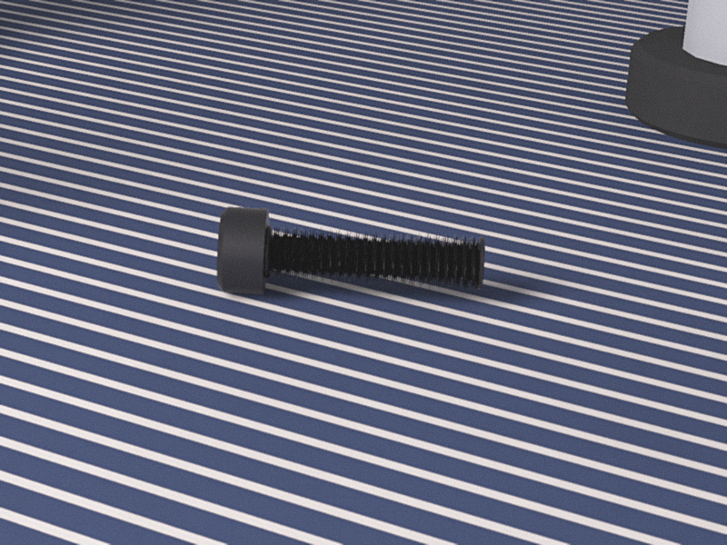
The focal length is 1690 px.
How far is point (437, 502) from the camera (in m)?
0.475
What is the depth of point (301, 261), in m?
0.599
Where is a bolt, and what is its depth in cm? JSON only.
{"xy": [284, 253], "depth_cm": 60.0}
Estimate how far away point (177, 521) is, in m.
0.458
